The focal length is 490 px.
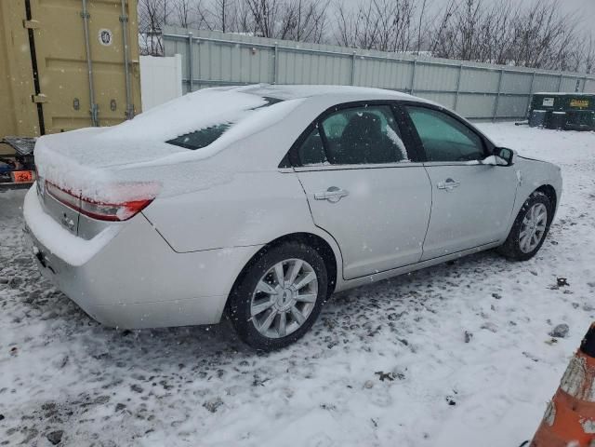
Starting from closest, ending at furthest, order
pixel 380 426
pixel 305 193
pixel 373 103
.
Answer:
pixel 380 426, pixel 305 193, pixel 373 103

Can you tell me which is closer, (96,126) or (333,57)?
(96,126)

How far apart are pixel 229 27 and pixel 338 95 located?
18.9m

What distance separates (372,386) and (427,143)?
186cm

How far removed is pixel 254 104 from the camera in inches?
127

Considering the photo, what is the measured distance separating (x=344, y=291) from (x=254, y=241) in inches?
58.1

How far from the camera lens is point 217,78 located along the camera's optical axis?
13109 mm

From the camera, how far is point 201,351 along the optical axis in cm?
302

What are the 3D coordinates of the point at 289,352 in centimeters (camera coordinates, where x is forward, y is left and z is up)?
(302, 5, -79)

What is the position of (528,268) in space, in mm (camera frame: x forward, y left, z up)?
(4562, -2139, -418)

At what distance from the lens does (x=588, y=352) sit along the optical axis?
1.73m

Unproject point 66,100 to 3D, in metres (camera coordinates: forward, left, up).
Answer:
(5.56, 2.61, 1.39)

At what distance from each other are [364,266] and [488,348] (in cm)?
94

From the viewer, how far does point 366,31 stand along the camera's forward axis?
25281 mm

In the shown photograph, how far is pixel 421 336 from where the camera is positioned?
327 centimetres

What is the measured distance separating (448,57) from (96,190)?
27.6 metres

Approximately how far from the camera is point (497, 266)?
4570 millimetres

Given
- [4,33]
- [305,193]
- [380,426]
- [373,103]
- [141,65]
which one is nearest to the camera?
[380,426]

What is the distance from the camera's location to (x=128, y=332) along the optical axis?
3170mm

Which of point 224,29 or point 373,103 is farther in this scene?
point 224,29

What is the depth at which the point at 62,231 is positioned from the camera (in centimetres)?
264

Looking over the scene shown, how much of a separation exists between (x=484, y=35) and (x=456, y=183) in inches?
1048

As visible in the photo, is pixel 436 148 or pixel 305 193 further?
pixel 436 148
